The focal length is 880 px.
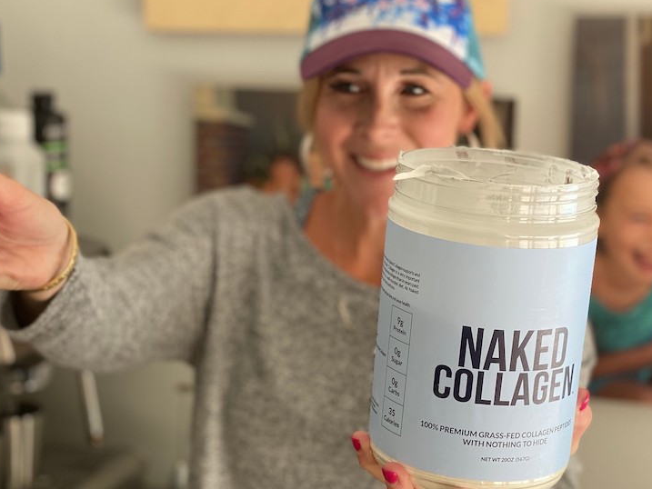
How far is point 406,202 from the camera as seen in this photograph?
51 cm

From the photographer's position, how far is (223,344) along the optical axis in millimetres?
907

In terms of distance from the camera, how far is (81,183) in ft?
4.57

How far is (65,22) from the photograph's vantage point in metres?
1.36

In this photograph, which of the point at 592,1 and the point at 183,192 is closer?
the point at 592,1

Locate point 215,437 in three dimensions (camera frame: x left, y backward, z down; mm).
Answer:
(114, -906, 199)

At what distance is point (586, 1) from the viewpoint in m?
1.12

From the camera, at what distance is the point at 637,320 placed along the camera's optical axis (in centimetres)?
114

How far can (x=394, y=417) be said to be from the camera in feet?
1.70

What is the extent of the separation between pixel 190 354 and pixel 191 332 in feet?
0.15

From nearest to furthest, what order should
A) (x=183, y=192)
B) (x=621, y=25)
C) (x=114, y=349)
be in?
1. (x=114, y=349)
2. (x=621, y=25)
3. (x=183, y=192)

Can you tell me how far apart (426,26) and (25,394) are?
0.97m

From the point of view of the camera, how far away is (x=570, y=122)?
115 centimetres

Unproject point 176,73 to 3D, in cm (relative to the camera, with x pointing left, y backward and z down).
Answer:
(22, -132, -26)

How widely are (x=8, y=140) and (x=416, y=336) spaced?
34.2 inches

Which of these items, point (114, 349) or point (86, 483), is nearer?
point (114, 349)

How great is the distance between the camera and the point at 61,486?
4.02 feet

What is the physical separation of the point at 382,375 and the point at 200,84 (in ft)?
2.76

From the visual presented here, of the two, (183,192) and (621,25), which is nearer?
(621,25)

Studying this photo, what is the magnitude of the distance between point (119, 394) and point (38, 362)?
0.31m

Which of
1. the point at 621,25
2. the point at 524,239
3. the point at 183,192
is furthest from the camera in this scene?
the point at 183,192

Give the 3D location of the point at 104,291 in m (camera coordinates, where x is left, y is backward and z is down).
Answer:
(0.19, -0.76, 0.04)

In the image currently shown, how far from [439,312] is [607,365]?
2.47ft
